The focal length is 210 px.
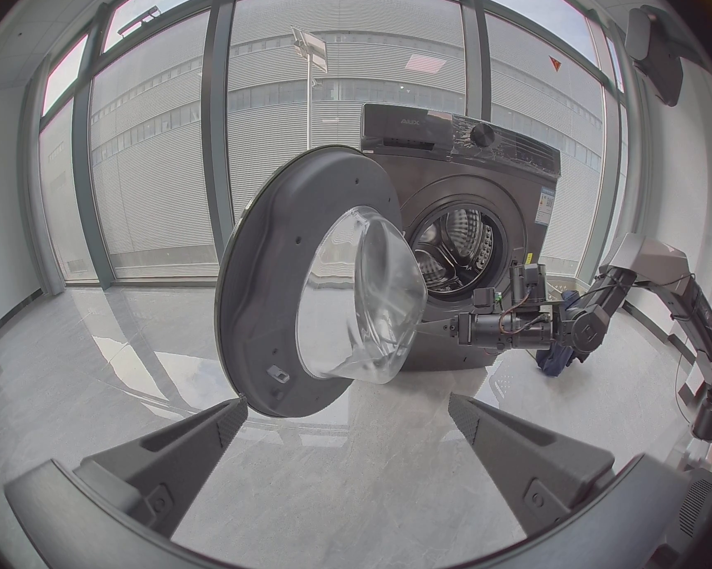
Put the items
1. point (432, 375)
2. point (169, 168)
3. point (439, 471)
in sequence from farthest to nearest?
point (169, 168)
point (432, 375)
point (439, 471)

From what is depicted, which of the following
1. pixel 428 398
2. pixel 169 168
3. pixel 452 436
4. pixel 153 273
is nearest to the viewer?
pixel 452 436

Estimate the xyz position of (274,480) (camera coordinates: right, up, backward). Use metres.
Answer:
(-0.204, -0.508, -0.405)

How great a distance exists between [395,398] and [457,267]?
52.6 centimetres

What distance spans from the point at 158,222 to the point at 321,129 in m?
1.269

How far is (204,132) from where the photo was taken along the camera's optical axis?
0.852 metres

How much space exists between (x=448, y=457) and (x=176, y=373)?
1.021m

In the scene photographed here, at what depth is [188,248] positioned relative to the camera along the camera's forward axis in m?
1.238

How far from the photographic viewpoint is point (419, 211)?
0.520m

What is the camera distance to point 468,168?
0.460 metres

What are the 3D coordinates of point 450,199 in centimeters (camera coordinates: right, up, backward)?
(24.0, 21.7, -50.6)

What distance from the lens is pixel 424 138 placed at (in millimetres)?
428

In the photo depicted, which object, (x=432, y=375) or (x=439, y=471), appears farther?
(x=432, y=375)

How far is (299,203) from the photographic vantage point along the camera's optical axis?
8.06 inches

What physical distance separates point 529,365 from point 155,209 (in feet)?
7.780

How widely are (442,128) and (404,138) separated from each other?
0.319 ft

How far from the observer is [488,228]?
56.5 centimetres

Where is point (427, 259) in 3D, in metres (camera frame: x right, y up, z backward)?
(0.271, 0.097, -0.793)

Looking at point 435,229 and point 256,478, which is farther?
point 435,229

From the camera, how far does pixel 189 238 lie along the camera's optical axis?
1207 mm

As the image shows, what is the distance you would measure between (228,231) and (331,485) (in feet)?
4.439

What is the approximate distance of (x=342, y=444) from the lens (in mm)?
521

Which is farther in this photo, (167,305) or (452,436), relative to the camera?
(167,305)
